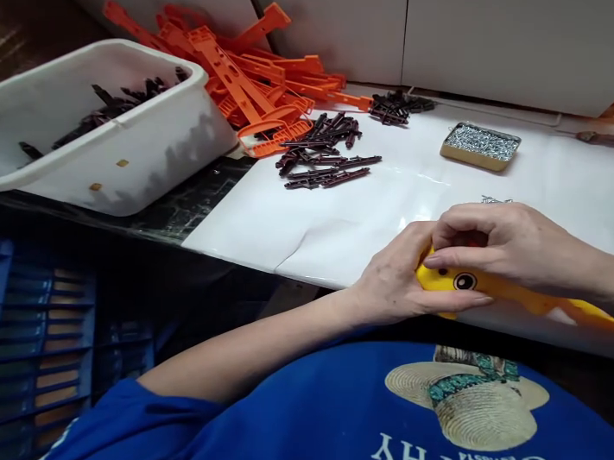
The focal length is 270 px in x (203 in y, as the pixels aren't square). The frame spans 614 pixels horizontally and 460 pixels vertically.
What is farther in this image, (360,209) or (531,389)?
(360,209)

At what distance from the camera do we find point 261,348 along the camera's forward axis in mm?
261

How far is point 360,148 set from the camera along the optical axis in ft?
1.206

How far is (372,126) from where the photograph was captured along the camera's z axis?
38.2 cm

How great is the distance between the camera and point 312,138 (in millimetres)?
388

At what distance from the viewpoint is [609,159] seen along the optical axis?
27.0 centimetres

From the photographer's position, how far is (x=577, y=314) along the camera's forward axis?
20.9cm

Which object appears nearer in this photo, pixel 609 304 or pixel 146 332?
pixel 609 304

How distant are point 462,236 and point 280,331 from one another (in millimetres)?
192

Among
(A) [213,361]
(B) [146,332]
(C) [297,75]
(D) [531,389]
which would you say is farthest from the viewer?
(B) [146,332]

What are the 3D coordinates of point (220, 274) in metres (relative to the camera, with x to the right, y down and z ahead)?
(-0.187, 0.135, 0.718)

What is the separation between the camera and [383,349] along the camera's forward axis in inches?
9.74

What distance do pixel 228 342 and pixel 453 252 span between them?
0.758ft

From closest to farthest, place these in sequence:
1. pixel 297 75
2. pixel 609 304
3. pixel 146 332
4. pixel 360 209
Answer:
pixel 609 304 → pixel 360 209 → pixel 297 75 → pixel 146 332

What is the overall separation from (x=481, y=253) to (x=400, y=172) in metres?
0.209

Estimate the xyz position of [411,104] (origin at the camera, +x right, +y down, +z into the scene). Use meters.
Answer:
(0.156, -0.251, 0.375)

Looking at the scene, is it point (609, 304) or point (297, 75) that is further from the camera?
point (297, 75)

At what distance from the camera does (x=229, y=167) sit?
40.7cm

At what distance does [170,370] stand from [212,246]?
15.5 cm

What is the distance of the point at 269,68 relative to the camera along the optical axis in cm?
36.5

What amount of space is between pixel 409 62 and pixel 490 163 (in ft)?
0.794

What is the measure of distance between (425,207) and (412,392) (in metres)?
0.233

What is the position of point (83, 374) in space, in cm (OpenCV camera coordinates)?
(-32.6, 29.0, 54.0)
